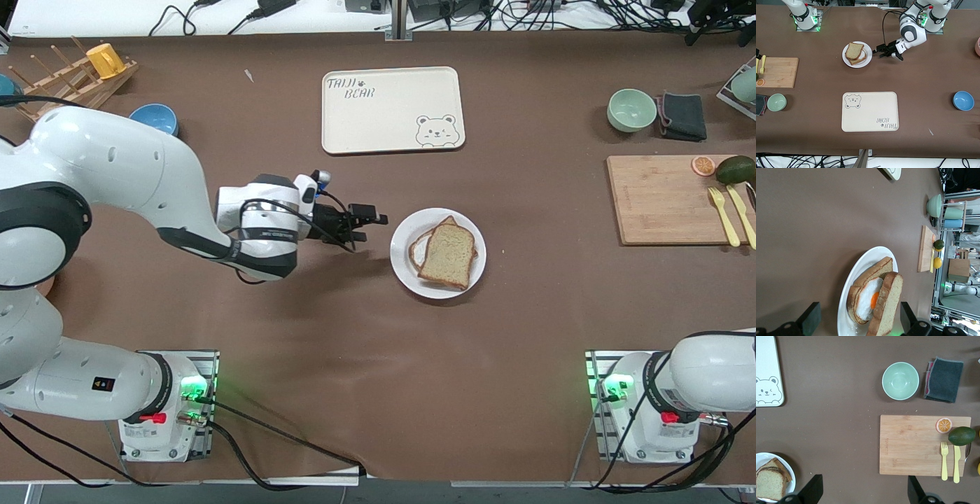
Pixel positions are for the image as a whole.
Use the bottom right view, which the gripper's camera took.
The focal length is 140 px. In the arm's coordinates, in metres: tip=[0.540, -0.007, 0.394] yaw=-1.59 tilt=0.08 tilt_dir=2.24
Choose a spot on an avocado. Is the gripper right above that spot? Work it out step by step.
Avocado: pixel (961, 436)
Where the gripper would land: (878, 424)
Gap right in the picture ~ 0.277 m
Gap up in the picture ~ -0.026 m
Picture right, in the arm's axes = (cos(yaw), sin(yaw)) = (cos(-1.59), sin(-1.59)) = (-0.019, -1.000)
Picture up, in the arm's axes = (-sin(yaw), cos(yaw)) = (1.000, -0.019)
Move = gap right * picture right + gap up * picture up = 0.277 * (-0.019, -1.000) + (-0.026) * (1.000, -0.019) = (-0.031, -0.277) m
Target = tip + move = (0.540, -0.007) + (-0.031, -0.277) = (0.509, -0.284) m
Length of the move = sqrt((-0.031)**2 + (-0.277)**2) = 0.279 m
Lined up (within 0.02 m)? 0.279 >= 0.02, so no
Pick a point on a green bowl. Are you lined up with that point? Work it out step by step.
Green bowl: pixel (900, 380)
Where the gripper would land: (878, 424)
Gap right in the picture ~ 0.077 m
Gap up in the picture ~ 0.160 m
Picture right, in the arm's axes = (cos(yaw), sin(yaw)) = (cos(-1.59), sin(-1.59)) = (-0.019, -1.000)
Picture up, in the arm's axes = (-sin(yaw), cos(yaw)) = (1.000, -0.019)
Move = gap right * picture right + gap up * picture up = 0.077 * (-0.019, -1.000) + 0.160 * (1.000, -0.019) = (0.159, -0.080) m
Target = tip + move = (0.540, -0.007) + (0.159, -0.080) = (0.699, -0.087) m
Length of the move = sqrt(0.159**2 + (-0.080)**2) = 0.178 m
Lined up (within 0.02 m)? 0.178 >= 0.02, so no
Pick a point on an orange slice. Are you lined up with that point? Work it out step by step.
Orange slice: pixel (943, 425)
Where the gripper would land: (878, 424)
Gap right in the picture ~ 0.236 m
Gap up in the picture ~ 0.000 m
Picture right, in the arm's axes = (cos(yaw), sin(yaw)) = (cos(-1.59), sin(-1.59)) = (-0.019, -1.000)
Picture up, in the arm's axes = (-sin(yaw), cos(yaw)) = (1.000, -0.019)
Move = gap right * picture right + gap up * picture up = 0.236 * (-0.019, -1.000) + 0.000 * (1.000, -0.019) = (-0.004, -0.236) m
Target = tip + move = (0.540, -0.007) + (-0.004, -0.236) = (0.536, -0.243) m
Length of the move = sqrt((-0.004)**2 + (-0.236)**2) = 0.236 m
Lined up (within 0.02 m)? 0.236 >= 0.02, so no
